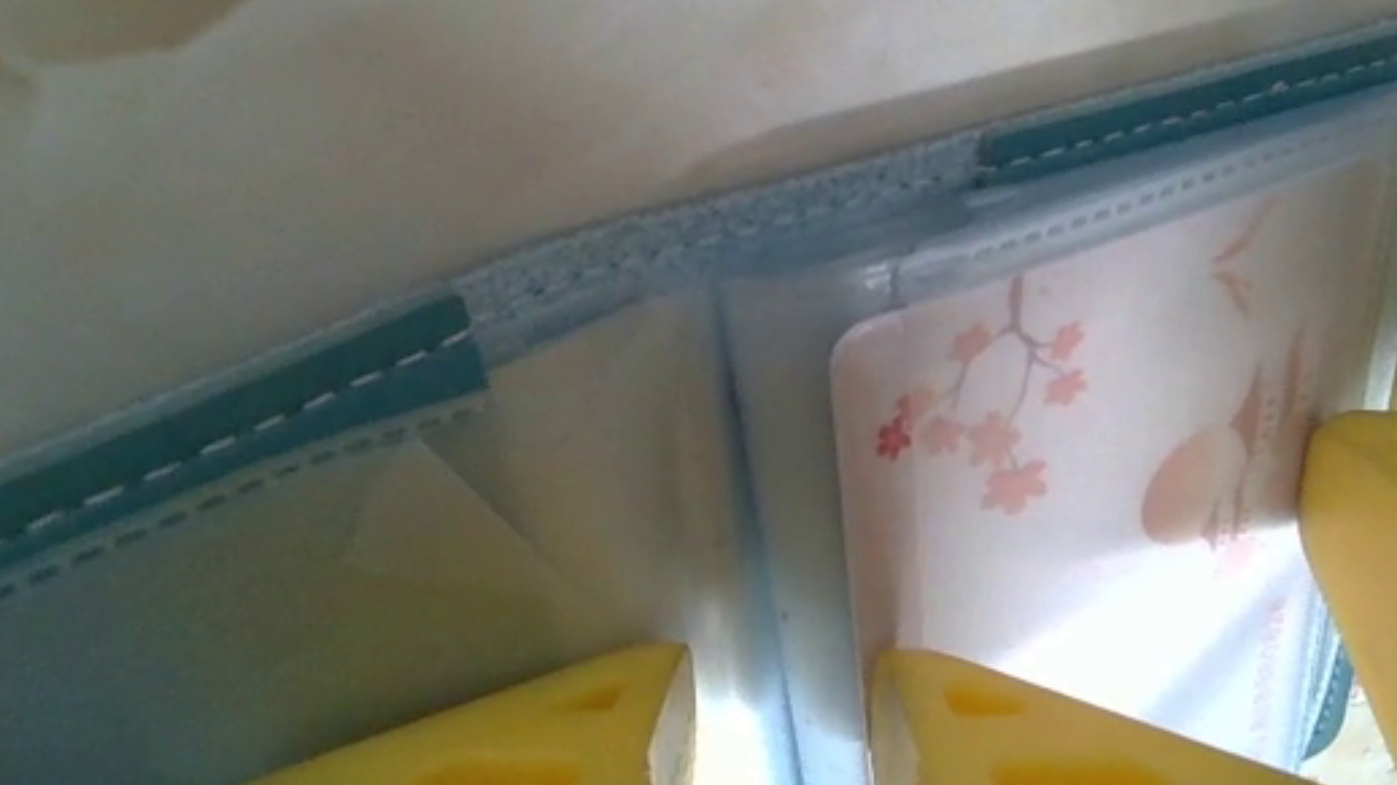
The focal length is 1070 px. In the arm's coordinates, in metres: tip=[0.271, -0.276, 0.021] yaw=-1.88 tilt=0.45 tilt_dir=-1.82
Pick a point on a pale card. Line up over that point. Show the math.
Pale card: pixel (1090, 462)
Going straight down, the gripper lands at: (784, 695)
Error right in the picture ≈ 0.026 m
Error up in the picture ≈ 0.019 m
Picture right, in the arm's axes = (cos(yaw), sin(yaw)) = (cos(-1.88), sin(-1.88)) = (-0.304, -0.953)
Picture up, in the arm's axes = (-sin(yaw), cos(yaw)) = (0.953, -0.304)
Move = error right × picture right + error up × picture up = 0.026 × (-0.304, -0.953) + 0.019 × (0.953, -0.304) = (0.010, -0.031) m
New position = tip + move = (0.271, -0.276) + (0.010, -0.031) = (0.281, -0.307) m
Length of the move = √(0.010² + (-0.031)²) = 0.033 m
Lined up to begin with (within 0.02 m)? 0.033 ≥ 0.02, so no
